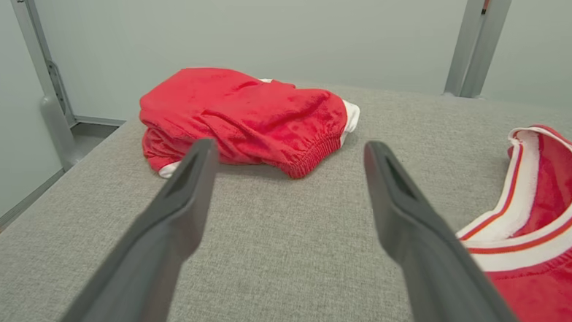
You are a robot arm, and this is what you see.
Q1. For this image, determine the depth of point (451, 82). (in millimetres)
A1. 751 mm

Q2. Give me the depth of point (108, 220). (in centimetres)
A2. 27.7 cm

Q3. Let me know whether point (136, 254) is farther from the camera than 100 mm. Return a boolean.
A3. false

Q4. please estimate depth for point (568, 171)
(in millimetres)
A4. 268 mm

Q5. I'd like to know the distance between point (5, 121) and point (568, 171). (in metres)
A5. 0.799 m

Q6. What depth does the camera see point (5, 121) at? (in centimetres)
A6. 61.3 cm

